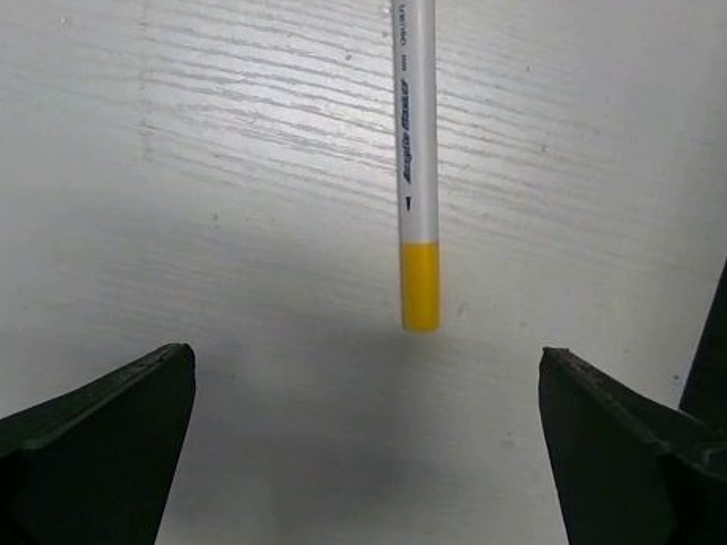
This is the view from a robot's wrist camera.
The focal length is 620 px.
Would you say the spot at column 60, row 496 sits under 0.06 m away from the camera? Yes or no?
No.
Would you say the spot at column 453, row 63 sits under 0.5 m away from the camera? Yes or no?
Yes.
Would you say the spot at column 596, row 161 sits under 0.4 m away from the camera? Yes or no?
Yes.
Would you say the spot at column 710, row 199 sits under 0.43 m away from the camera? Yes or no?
Yes.
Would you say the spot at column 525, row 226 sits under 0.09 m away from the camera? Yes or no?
No.
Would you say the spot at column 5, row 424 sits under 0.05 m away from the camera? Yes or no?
No.
